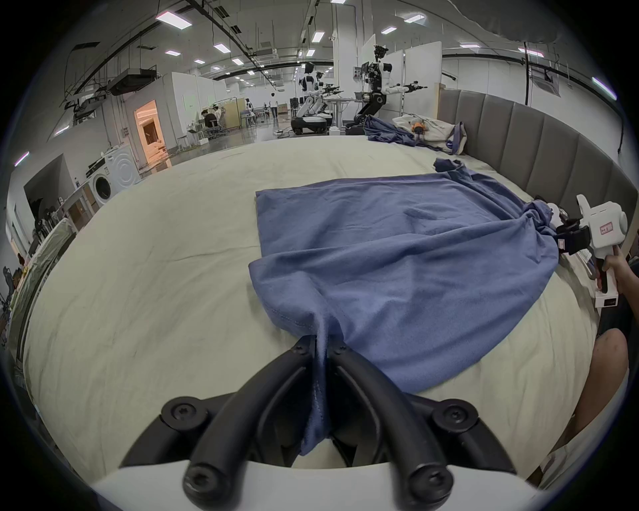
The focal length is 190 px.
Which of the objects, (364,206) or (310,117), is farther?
(310,117)

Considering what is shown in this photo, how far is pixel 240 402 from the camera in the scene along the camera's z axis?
51 mm

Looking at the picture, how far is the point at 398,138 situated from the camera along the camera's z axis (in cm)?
69.0

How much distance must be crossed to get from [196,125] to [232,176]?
22.160ft

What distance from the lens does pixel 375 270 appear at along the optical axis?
16.6 cm

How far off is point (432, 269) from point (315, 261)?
114 mm

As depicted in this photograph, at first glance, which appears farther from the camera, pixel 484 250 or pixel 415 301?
pixel 484 250

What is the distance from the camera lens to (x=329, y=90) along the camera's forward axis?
288.7 centimetres

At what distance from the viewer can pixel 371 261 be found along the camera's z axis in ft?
0.552

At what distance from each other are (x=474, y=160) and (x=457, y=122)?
0.247m

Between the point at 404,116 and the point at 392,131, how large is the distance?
172 mm

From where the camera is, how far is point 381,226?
0.741 ft

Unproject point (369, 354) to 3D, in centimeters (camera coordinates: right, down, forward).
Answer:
(3.4, 6.8, 11.6)

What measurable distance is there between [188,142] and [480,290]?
7.031 metres

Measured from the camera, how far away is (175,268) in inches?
7.56

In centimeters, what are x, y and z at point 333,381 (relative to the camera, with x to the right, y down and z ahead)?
(0.7, 6.1, 7.9)

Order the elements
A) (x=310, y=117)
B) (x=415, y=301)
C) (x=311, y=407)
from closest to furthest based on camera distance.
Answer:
(x=311, y=407)
(x=415, y=301)
(x=310, y=117)

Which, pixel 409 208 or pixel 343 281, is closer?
pixel 343 281

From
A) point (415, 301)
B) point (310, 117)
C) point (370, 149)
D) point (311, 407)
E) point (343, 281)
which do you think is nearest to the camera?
point (311, 407)

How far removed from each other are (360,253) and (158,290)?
0.760 ft

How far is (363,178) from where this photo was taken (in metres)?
0.340

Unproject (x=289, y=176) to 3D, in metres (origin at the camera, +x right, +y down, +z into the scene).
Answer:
(-0.065, -0.172, 0.378)

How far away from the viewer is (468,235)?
18.5 centimetres
